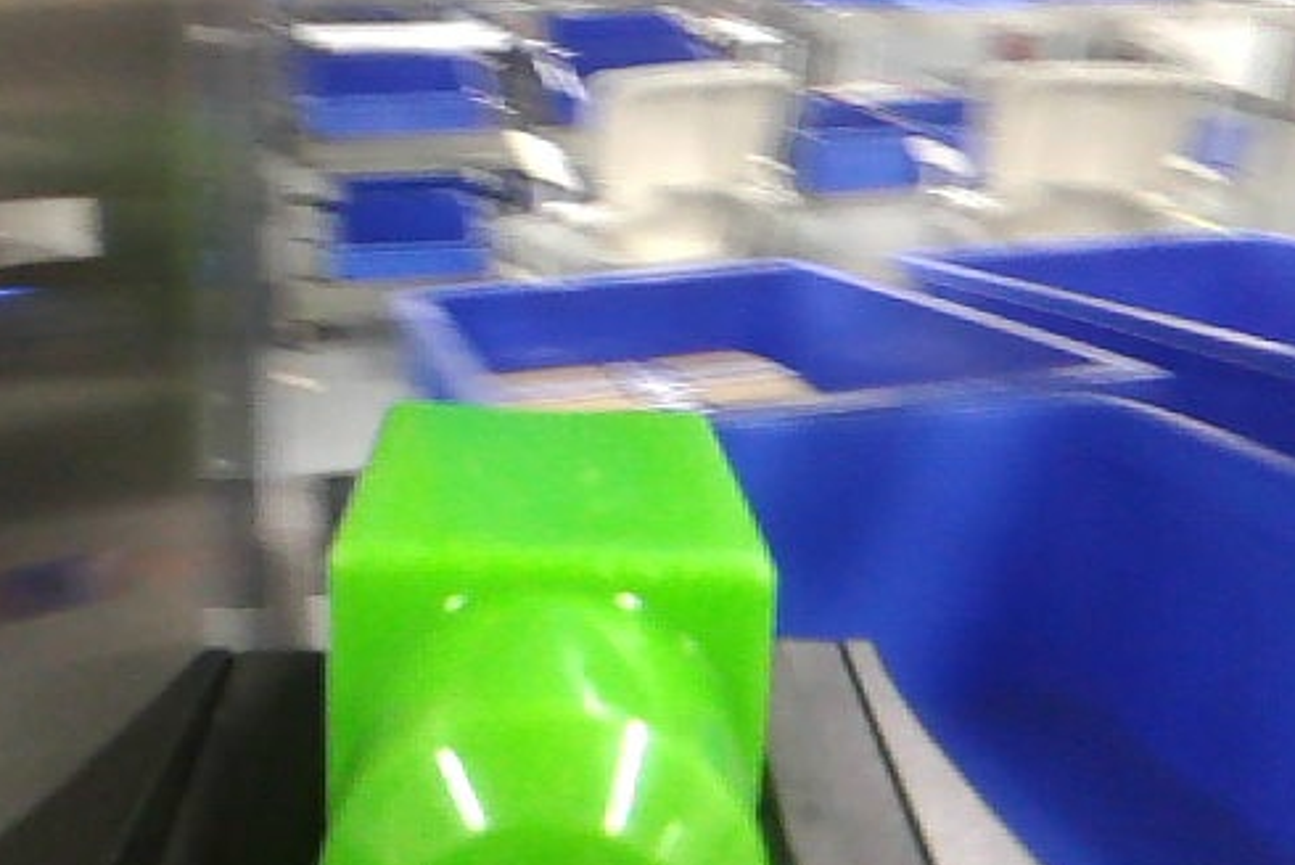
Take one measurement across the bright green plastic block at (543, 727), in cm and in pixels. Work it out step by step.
Real size ~ 3.2 cm
Opposite edges: (327, 726), (766, 730)
Apparent size = sqrt((766 - 327)**2 + (730 - 726)**2) = 439 px
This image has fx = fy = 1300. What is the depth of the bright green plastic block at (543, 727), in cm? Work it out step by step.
Distance = focal length * real size / apparent size = 1300 * 3.2 / 439 = 9.5 cm
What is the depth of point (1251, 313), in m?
1.046
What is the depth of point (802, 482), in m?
0.626
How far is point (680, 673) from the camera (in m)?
0.091
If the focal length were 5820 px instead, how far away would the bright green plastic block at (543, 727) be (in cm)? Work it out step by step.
Distance = focal length * real size / apparent size = 5820 * 3.2 / 439 = 42.4 cm
